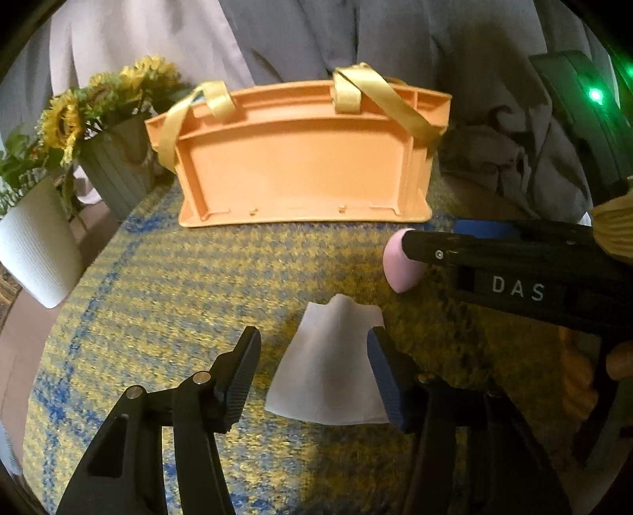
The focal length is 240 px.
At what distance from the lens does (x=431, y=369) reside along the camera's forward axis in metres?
0.133

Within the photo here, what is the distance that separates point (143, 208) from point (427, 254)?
384 mm

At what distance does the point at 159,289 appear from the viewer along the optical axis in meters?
0.195

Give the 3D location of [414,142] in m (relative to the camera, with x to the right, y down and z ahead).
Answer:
(0.087, -0.109, 0.176)

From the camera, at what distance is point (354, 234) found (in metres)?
0.234

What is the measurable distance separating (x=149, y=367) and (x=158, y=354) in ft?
0.044

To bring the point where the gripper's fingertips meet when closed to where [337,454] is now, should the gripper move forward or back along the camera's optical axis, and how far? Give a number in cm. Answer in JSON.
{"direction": "back", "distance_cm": 2.8}

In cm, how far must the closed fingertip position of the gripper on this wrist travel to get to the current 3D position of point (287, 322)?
4.2

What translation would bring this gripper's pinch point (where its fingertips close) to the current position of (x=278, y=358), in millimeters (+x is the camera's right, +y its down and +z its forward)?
(-22, 22, 17)

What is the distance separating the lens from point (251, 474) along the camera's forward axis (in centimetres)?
9.4

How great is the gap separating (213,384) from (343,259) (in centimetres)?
15.8

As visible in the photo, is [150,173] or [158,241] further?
[150,173]

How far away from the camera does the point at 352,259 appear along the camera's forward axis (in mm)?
209

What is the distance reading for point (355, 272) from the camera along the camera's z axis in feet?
0.649

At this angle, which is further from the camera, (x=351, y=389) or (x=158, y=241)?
(x=158, y=241)

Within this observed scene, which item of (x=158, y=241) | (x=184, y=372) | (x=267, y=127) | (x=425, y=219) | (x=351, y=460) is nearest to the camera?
(x=351, y=460)

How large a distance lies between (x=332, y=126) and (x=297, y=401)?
202 millimetres

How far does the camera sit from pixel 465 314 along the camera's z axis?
0.521 ft

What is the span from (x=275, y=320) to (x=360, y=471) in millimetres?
116

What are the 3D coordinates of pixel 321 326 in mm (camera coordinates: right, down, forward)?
(5, 35, 145)

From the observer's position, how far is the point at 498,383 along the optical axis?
4.53 inches

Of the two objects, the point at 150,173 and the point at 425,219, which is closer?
the point at 425,219

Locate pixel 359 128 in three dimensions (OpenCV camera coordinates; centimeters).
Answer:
(3.9, -11.8, 17.8)

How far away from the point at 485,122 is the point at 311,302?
44.2cm

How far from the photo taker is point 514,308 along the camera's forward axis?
0.201ft

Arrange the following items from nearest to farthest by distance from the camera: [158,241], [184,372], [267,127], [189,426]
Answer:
[189,426], [184,372], [267,127], [158,241]

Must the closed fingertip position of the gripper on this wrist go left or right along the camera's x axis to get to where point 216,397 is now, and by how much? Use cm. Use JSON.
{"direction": "left", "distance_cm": 3.2}
